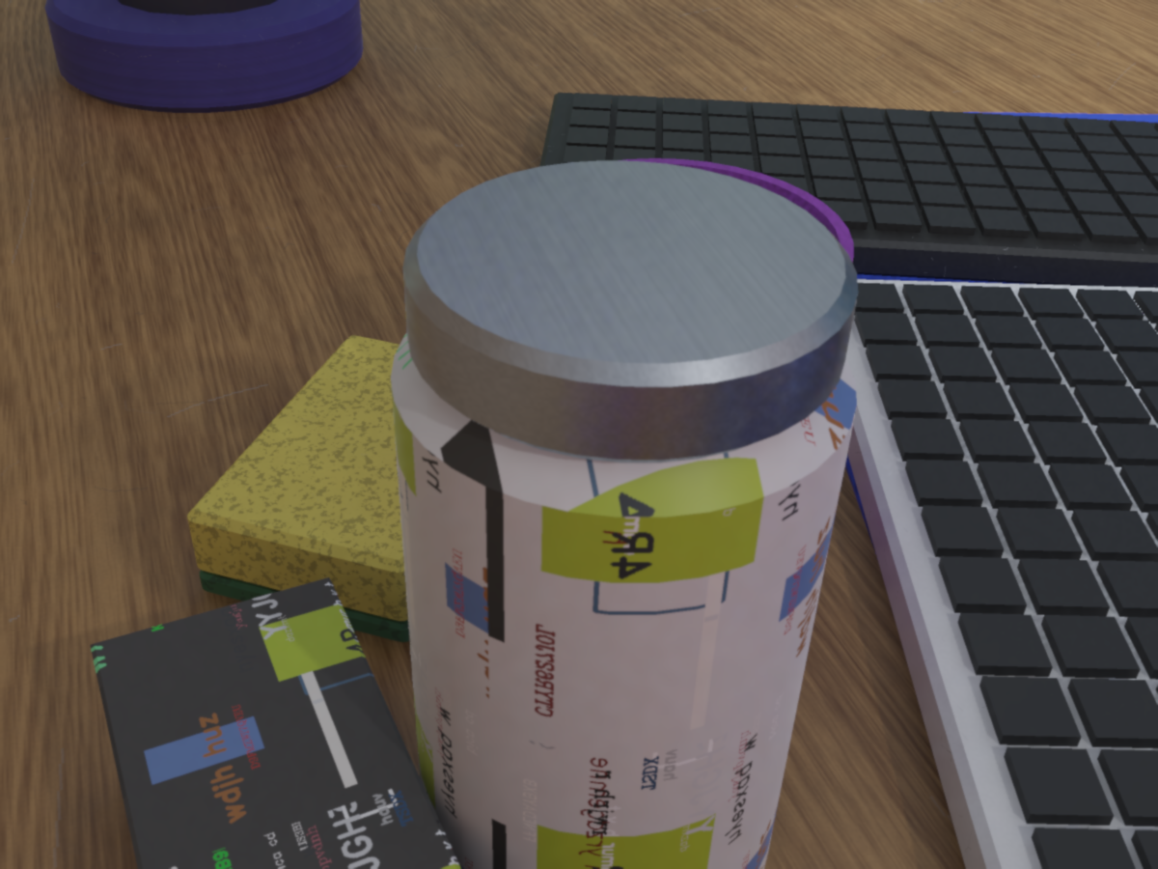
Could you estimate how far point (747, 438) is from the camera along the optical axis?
155mm

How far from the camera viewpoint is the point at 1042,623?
0.278 metres

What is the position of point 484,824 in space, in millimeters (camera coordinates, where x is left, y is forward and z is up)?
(15, 202, -64)

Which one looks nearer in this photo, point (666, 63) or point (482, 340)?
point (482, 340)

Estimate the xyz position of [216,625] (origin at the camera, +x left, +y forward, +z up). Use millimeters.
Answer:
(71, 239, -37)

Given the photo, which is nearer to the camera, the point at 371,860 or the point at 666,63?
the point at 371,860

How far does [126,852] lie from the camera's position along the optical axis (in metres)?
0.242

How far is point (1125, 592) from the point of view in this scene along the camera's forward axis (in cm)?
28.4

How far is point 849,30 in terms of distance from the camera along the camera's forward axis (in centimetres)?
66.4

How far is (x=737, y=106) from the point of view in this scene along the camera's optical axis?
52.1 cm

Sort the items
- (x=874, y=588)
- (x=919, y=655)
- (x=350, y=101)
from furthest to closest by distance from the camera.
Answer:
(x=350, y=101) > (x=874, y=588) > (x=919, y=655)

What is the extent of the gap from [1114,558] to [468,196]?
0.643 ft

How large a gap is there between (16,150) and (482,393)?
43.0 centimetres

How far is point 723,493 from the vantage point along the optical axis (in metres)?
0.157

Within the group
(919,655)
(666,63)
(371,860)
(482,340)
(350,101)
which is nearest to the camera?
(482,340)

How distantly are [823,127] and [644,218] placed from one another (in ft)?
1.155

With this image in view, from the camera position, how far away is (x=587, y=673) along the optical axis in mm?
172

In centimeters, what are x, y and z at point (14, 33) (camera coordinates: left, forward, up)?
(28.6, 62.1, 20.3)

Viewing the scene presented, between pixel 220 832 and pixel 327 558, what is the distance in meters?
0.086

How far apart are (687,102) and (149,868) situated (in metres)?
0.405

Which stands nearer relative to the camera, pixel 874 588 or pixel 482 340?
pixel 482 340

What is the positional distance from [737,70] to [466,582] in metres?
0.489

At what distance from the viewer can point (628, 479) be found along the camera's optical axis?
6.12 inches
